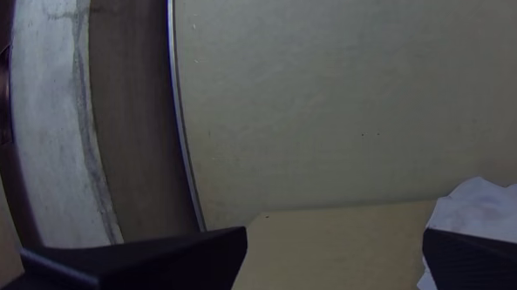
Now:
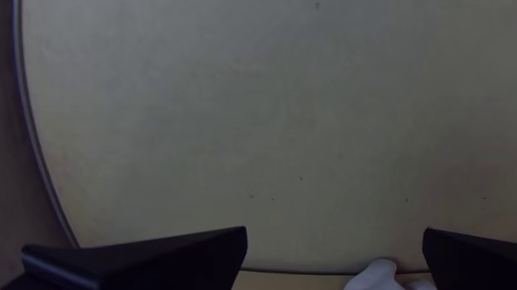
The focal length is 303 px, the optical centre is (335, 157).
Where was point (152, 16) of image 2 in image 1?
[277, 7]
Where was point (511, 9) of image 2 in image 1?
out of view
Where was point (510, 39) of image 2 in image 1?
out of view
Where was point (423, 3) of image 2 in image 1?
out of view
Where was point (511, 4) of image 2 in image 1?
out of view
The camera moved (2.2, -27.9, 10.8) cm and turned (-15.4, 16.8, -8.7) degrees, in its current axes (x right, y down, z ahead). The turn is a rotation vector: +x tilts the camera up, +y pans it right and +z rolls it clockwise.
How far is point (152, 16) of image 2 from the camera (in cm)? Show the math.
Same point in image 1: (277, 7)
Lens distortion: too large to triangulate
Depth ≈ 27.7 cm
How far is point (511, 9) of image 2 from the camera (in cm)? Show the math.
Same point in image 1: out of view, so can't triangulate
Depth ≈ 31.4 cm
